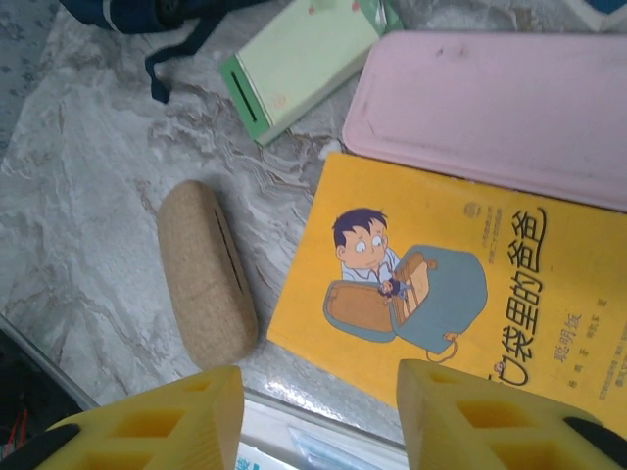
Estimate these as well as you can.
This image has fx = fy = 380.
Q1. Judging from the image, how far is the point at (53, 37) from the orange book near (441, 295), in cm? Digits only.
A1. 64.9

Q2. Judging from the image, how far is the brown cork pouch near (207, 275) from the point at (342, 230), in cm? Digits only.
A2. 10.7

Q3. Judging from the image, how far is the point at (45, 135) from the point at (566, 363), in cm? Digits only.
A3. 62.0

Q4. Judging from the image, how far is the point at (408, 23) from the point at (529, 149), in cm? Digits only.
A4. 14.5

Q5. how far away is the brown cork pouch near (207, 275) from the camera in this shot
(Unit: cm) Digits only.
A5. 28.7

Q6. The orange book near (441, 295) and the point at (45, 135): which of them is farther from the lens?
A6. point at (45, 135)

